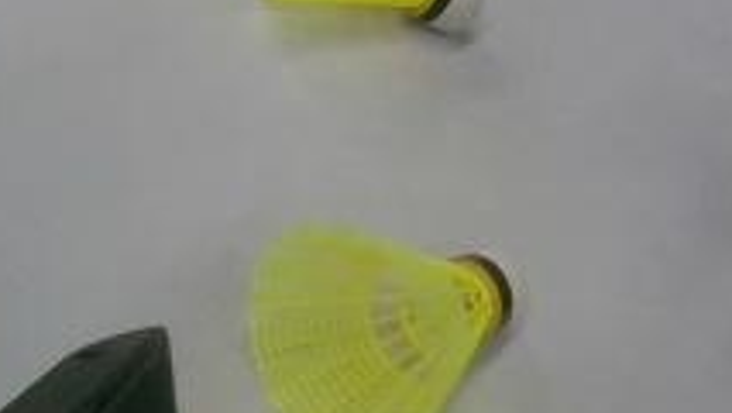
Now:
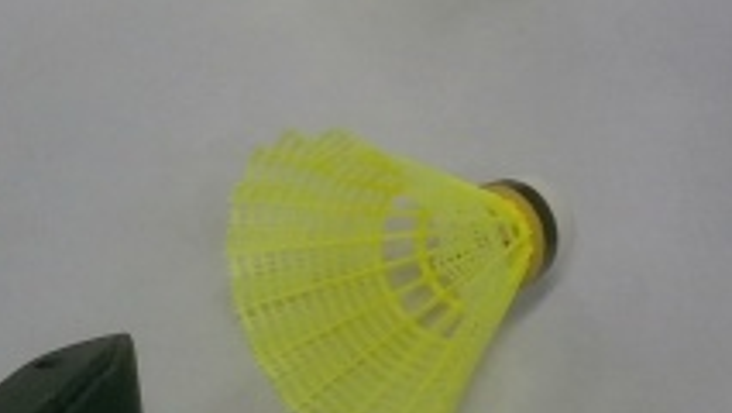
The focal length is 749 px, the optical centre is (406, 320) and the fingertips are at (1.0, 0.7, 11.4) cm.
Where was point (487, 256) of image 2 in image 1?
[454, 317]
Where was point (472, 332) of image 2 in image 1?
[441, 377]
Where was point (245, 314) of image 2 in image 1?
[260, 358]
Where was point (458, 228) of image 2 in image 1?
[431, 294]
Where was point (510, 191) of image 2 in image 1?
[473, 263]
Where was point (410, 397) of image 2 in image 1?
out of view
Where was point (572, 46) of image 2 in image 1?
[534, 138]
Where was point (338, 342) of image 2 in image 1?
[334, 382]
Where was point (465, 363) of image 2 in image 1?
[435, 401]
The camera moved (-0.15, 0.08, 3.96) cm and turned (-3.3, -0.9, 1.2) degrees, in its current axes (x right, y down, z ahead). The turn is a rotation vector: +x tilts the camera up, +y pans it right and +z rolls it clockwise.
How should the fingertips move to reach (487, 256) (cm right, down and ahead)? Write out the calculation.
Same point in image 1: (454, 317)
Lens distortion: small
With the camera's turn undone = (454, 317) rotated by (3.3, 0.9, -1.2) degrees = (465, 273)
Shift in x = 465 - 487 = -22 px
Pixels from centre = 465 - 406 = 59 px
Depth = (focal length × move right - pixels from centre × move ahead) / shift = (749 × (-0.15) - 59 × 3.96) / (-22) = (-112.35 - 233.64) / (-22) = -345.99 / (-22) = 15.7 cm
Right of the camera = (x - centre x) × depth / focal length = (487 - 406) × 15.7 / 749 = 1.7 cm
Down from the camera = (y - centre y) × depth / focal length = (256 - 320) × 15.7 / 749 = -1.3 cm
Offset = (right, down, depth) - fingertips = (1.7, -1.3, 15.7) - (1.0, 0.7, 11.4) = (0.7, -2.0, 4.3) cm
Between the fingers? no
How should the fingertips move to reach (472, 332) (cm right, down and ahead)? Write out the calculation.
Same point in image 1: (441, 377)
Lens distortion: small
With the camera's turn undone = (441, 377) rotated by (3.3, 0.9, -1.2) degrees = (453, 333)
Shift in x = 453 - 472 = -19 px
Pixels from centre = 453 - 406 = 47 px
Depth = (focal length × move right - pixels from centre × move ahead) / shift = (749 × (-0.15) - 47 × 3.96) / (-19) = (-112.35 - 186.12) / (-19) = -298.47 / (-19) = 15.7 cm
Right of the camera = (x - centre x) × depth / focal length = (472 - 406) × 15.7 / 749 = 1.4 cm
Down from the camera = (y - centre y) × depth / focal length = (332 - 320) × 15.7 / 749 = 0.3 cm
Offset = (right, down, depth) - fingertips = (1.4, 0.3, 15.7) - (1.0, 0.7, 11.4) = (0.4, -0.4, 4.3) cm
Between the fingers? no
